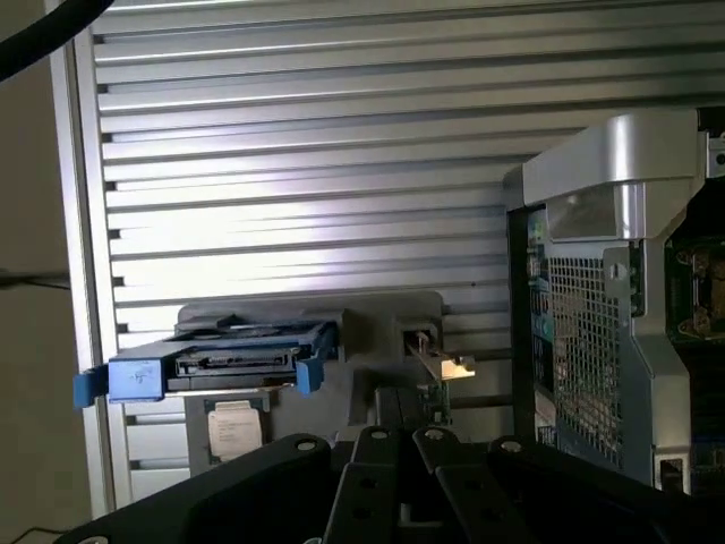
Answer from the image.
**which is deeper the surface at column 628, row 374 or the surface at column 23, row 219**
the surface at column 23, row 219

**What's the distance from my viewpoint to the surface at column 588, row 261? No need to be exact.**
10 inches

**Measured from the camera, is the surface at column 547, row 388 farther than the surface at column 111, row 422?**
no

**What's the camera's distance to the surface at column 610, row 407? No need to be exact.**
9 inches

